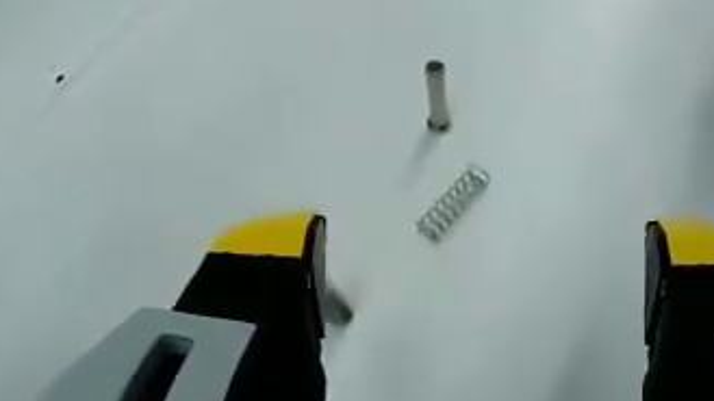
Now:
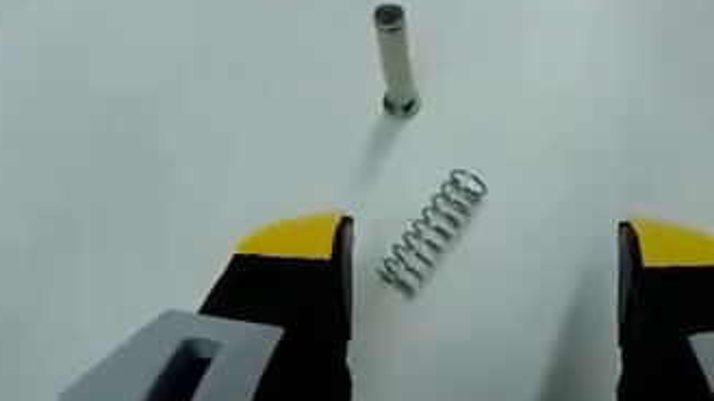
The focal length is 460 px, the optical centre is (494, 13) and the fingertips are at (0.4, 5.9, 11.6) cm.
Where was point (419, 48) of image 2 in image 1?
[454, 90]
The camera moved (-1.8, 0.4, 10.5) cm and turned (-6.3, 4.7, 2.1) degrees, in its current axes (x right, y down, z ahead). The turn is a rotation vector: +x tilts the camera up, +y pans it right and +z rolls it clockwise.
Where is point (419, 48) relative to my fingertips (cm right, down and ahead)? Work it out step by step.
In image 1: (454, 90)
Lens distortion: small
Without the rotation = (454, 90) rotated by (6.3, -4.7, -2.1) degrees = (418, 41)
Shift in y = 41 − 48 = -7 px, too small to triangulate
Estimated depth ≈ 22.5 cm
Right of the camera = (x − centre x) × depth ÷ focal length = (419 − 494) × 22.5 ÷ 460 = -3.7 cm
Down from the camera = (y − centre y) × depth ÷ focal length = (48 − 13) × 22.5 ÷ 460 = 1.7 cm
Offset = (right, down, depth) − fingertips = (-3.7, 1.7, 22.5) − (0.4, 5.9, 11.6) = (-4.1, -4.2, 10.9) cm
Between the fingers? no
